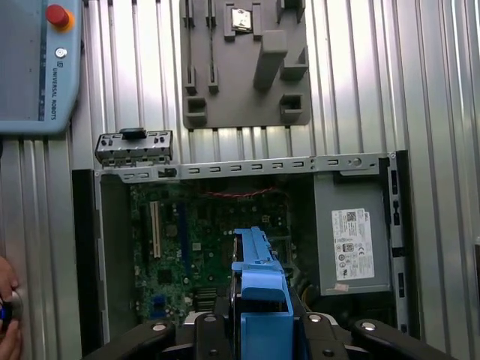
the white sticker at (352, 230) major axis length (inches):
3.1
the white sticker at (352, 230) distance from lens (inches):
13.0
the white sticker at (352, 230) aperture needed (inches):
1.7
